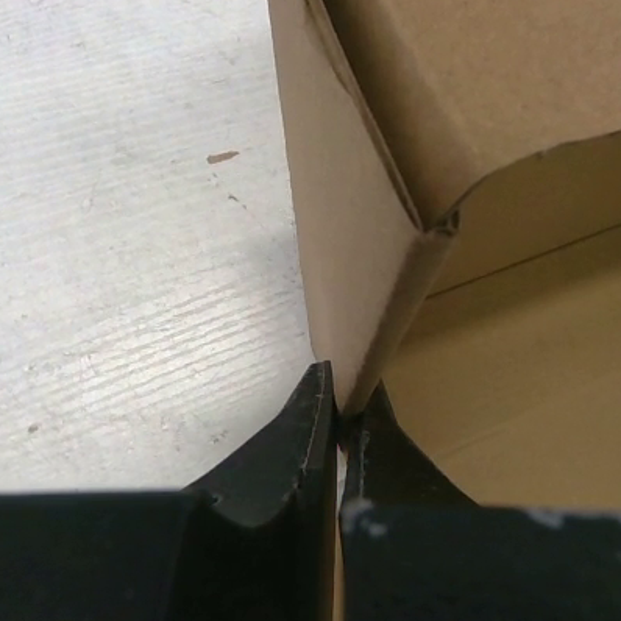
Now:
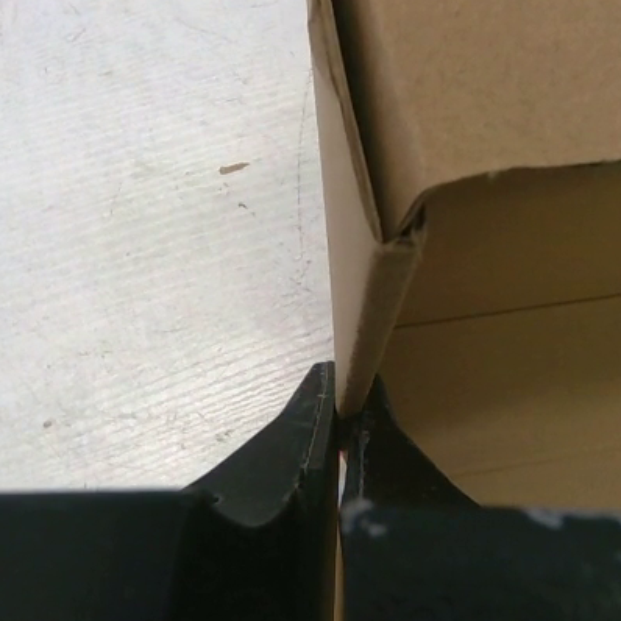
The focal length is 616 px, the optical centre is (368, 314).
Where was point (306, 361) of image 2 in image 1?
[300, 359]
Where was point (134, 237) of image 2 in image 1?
[118, 230]
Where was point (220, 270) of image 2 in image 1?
[211, 266]
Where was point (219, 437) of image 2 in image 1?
[214, 438]
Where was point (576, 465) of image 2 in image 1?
[559, 461]
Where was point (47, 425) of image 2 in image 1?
[33, 429]
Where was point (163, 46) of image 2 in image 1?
[140, 16]
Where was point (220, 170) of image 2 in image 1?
[208, 159]
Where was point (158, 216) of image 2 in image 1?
[142, 207]
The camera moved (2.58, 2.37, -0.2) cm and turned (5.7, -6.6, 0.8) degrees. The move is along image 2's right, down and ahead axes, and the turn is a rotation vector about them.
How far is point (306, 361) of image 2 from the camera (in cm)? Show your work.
Same point in image 1: (300, 359)
Lens distortion: small
Without the rotation = (300, 359) rotated by (-5.7, 6.6, -0.8) degrees = (372, 421)
Shift in x = 372 - 306 = 66 px
Pixels from centre = 372 - 368 = 4 px
Depth = (focal length * move right - pixels from centre * move ahead) / shift = (616 * 2.58 - 4 * (-0.2)) / 66 = (1589.28 - (-0.8)) / 66 = 1590.08 / 66 = 24.1 cm
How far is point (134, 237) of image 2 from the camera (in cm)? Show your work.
Same point in image 1: (118, 230)
Lens distortion: small
Without the rotation = (118, 230) rotated by (-5.7, 6.6, -0.8) degrees = (198, 297)
Shift in x = 198 - 134 = 64 px
Pixels from centre = 198 - 368 = -170 px
Depth = (focal length * move right - pixels from centre * move ahead) / shift = (616 * 2.58 - (-170) * (-0.2)) / 64 = (1589.28 - 34) / 64 = 1555.28 / 64 = 24.3 cm
